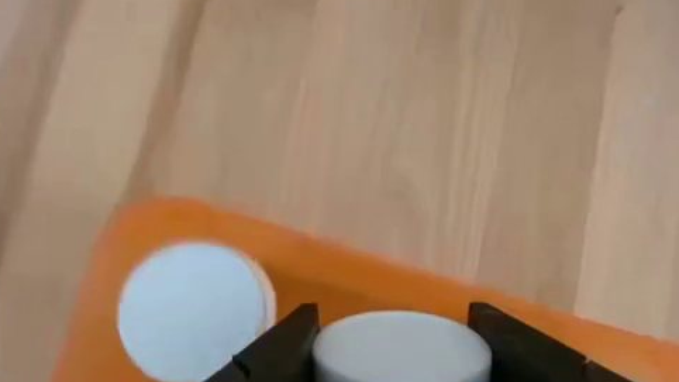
Measured from the fingertips, the white pill bottle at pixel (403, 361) is 3 cm away.
